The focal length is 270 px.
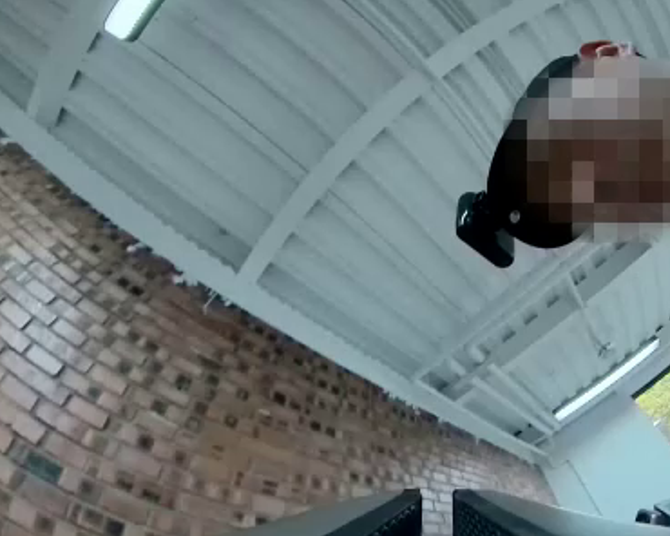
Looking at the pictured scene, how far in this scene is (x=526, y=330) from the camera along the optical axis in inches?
63.54

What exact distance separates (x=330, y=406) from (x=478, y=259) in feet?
3.891

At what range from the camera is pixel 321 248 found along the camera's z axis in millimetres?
1594

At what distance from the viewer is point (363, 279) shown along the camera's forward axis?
1.640m

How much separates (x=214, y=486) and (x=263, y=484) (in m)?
0.146

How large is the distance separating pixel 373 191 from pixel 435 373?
1369 mm

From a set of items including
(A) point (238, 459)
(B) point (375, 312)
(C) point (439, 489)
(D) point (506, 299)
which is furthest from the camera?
(B) point (375, 312)

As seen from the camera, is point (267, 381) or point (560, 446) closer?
point (267, 381)

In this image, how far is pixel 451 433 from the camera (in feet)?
4.684

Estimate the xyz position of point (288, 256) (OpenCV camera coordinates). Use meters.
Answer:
(-0.258, -0.068, 1.628)

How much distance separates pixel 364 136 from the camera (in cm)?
127.6

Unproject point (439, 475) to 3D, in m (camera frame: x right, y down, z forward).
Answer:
(0.476, 1.050, 1.052)

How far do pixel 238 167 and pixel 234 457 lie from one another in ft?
4.274

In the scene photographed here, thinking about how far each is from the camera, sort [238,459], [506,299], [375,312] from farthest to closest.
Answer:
1. [375,312]
2. [506,299]
3. [238,459]

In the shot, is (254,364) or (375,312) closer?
(254,364)

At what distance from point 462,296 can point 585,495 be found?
250.5 cm

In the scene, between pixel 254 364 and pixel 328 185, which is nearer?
pixel 254 364

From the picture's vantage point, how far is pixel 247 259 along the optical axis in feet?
4.726

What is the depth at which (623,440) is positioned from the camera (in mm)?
1289

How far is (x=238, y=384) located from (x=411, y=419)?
38.21 inches

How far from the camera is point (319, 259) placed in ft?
5.304

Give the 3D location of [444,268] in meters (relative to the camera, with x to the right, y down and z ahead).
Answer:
(0.640, -0.014, 1.558)

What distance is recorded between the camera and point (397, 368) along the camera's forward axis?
1872mm
